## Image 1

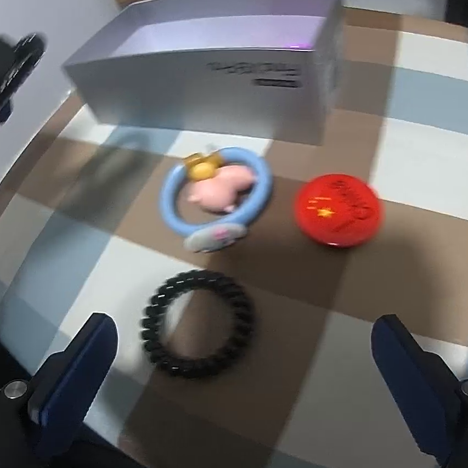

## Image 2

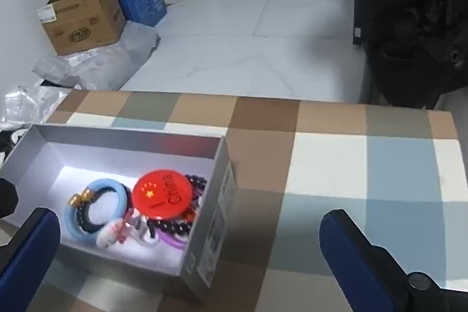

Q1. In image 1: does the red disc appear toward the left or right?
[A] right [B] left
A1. [A]

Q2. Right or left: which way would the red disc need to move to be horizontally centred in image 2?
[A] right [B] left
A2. [A]

